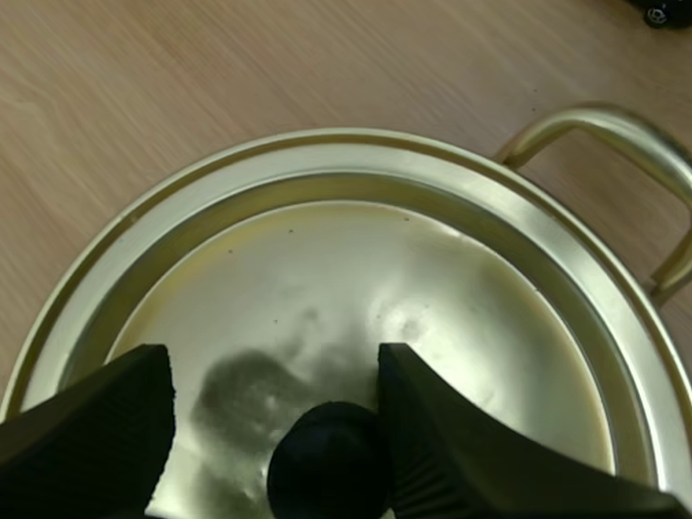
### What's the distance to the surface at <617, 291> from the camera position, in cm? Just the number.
13.7

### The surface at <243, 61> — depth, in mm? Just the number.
240

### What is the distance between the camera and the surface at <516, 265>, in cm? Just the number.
14.6

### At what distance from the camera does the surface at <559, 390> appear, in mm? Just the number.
141

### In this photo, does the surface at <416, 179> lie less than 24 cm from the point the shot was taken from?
yes

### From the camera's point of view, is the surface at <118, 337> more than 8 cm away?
yes

